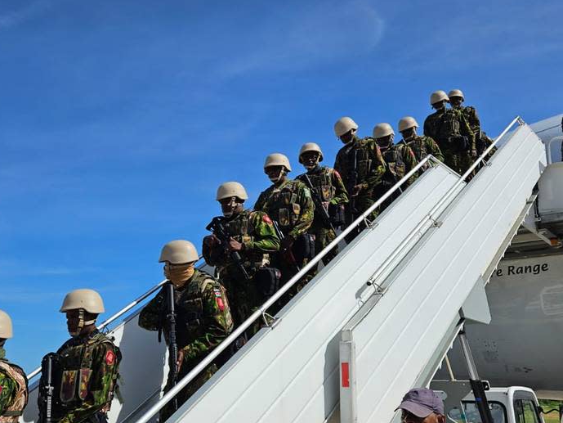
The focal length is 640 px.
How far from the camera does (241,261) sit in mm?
4916

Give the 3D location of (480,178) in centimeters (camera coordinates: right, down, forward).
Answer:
(185, -30, 620)

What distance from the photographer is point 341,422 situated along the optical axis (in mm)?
3548

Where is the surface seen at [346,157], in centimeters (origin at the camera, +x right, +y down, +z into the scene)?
(71, -59, 712)

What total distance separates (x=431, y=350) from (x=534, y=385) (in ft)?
17.5

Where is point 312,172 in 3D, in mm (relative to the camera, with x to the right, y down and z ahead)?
(291, -373, 6201)

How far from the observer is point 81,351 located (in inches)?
153

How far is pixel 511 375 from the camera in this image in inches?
359

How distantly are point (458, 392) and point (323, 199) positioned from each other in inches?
78.9

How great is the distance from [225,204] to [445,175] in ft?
7.68

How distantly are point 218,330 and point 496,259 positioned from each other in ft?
10.4

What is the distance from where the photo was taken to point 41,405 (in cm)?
386

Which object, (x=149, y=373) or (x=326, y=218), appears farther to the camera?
(x=326, y=218)

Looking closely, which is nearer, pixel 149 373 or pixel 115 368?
pixel 115 368

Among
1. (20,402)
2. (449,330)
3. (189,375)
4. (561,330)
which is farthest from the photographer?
(561,330)

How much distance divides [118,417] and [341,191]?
306cm

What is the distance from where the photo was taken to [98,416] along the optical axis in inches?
147

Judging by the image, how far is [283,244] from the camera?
5454 millimetres

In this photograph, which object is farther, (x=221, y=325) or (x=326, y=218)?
(x=326, y=218)

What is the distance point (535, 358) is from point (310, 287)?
6.18 m

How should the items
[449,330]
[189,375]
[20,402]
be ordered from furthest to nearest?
[449,330] → [20,402] → [189,375]

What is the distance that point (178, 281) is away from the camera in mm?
4307

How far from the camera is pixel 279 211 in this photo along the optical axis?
5.49m
